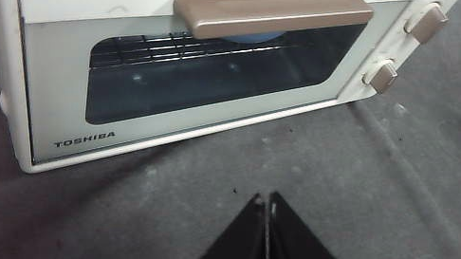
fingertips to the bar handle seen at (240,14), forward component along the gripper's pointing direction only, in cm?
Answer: 14.0cm
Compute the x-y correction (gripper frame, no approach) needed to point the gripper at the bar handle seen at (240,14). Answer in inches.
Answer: Left: 0.7in, up: 1.3in
